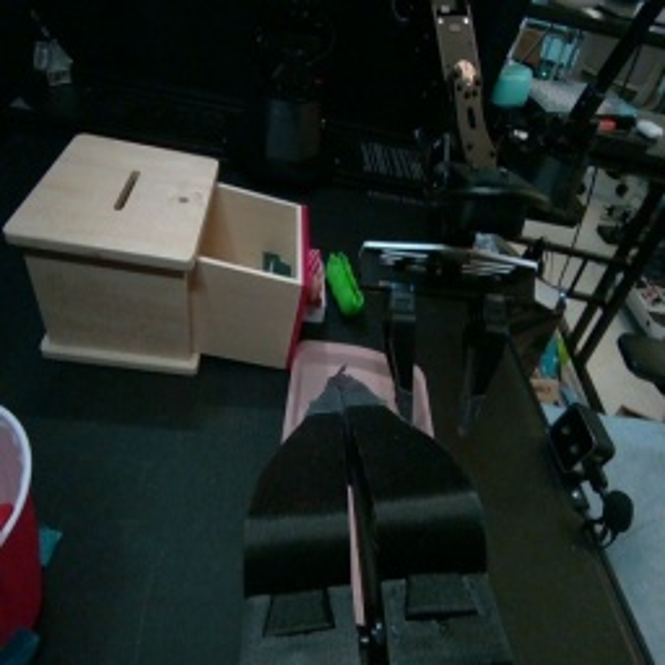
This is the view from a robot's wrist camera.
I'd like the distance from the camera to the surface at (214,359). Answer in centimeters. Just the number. 48.0
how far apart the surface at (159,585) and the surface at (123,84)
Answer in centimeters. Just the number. 82.0
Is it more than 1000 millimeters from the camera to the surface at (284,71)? no
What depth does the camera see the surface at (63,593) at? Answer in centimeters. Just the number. 31.2
